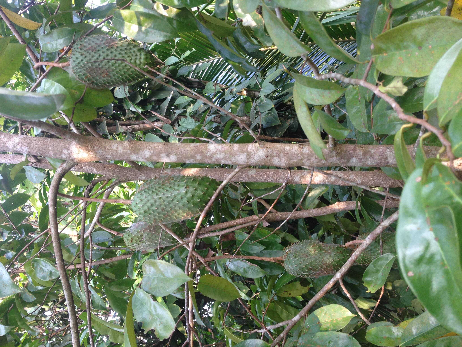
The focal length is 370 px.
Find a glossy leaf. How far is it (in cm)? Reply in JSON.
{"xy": [306, 118], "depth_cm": 65.1}
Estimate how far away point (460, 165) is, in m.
0.80
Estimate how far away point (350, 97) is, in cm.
87.9
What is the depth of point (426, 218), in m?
0.43
